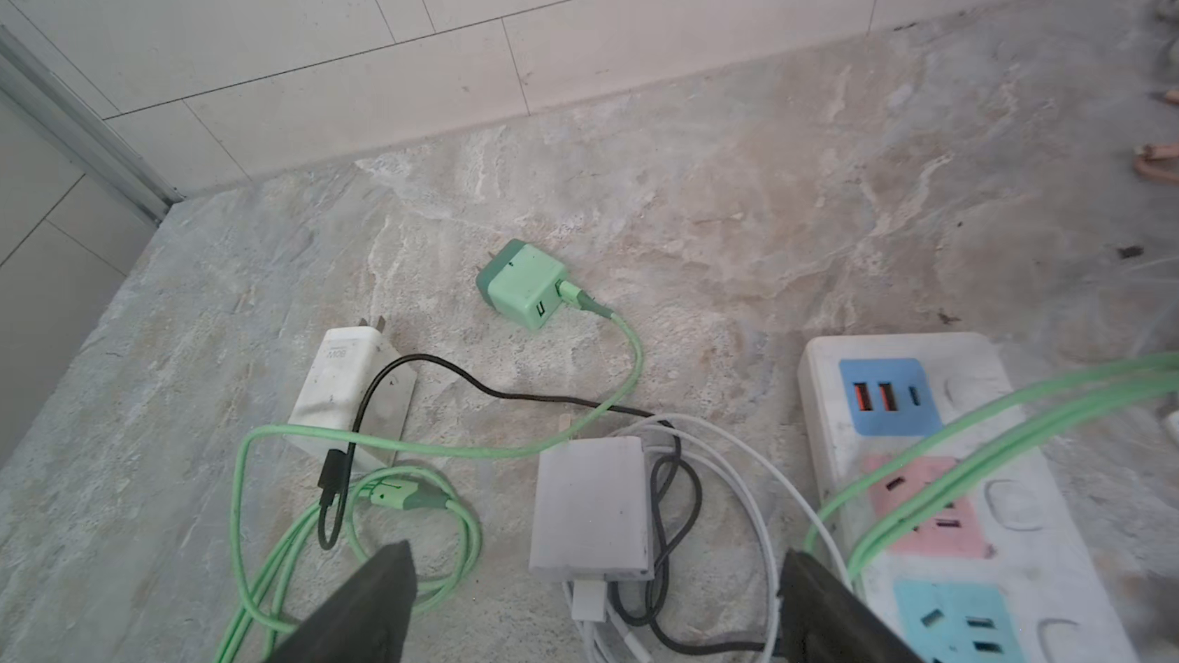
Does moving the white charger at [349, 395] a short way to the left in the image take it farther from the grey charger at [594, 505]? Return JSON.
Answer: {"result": "yes"}
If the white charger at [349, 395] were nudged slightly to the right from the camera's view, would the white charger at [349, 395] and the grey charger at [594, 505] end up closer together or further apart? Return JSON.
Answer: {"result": "closer together"}
